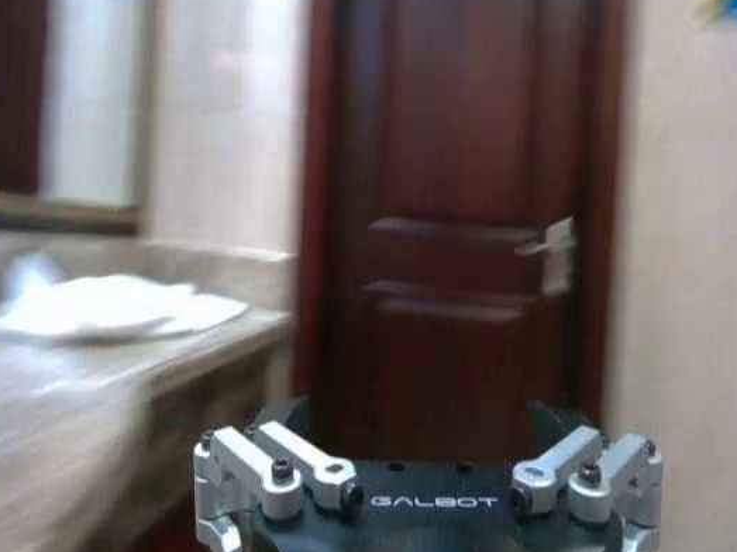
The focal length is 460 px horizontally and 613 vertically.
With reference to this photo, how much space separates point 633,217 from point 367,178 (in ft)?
2.255

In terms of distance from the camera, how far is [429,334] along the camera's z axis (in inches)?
49.88

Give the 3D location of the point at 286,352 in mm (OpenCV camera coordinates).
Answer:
(-211, 149, 1217)

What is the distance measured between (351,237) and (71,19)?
2.992 ft

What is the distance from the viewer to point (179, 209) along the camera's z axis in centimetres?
127.6

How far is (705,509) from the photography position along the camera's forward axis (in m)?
1.055

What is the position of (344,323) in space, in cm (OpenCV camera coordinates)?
(-6.5, 9.9, 130.7)

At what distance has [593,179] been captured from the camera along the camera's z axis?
1.089 metres

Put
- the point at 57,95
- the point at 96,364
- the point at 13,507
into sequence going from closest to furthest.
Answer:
1. the point at 13,507
2. the point at 96,364
3. the point at 57,95

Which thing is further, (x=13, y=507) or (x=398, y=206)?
(x=398, y=206)

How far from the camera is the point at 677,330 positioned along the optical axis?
1056mm

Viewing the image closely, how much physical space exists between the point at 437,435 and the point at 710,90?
94.1 cm

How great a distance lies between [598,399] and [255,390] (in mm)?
831

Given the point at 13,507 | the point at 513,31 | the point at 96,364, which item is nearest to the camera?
the point at 13,507

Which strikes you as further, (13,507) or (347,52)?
(347,52)

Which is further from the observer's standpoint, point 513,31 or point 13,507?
point 513,31

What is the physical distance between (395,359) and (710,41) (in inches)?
38.67

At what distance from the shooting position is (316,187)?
119.2cm

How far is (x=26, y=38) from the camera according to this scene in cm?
142.9

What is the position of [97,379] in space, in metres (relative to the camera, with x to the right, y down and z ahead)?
(-0.370, 0.106, 0.654)

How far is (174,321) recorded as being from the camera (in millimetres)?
934

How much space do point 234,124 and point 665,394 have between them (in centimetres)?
121.2

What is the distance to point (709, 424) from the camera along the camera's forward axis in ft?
3.440
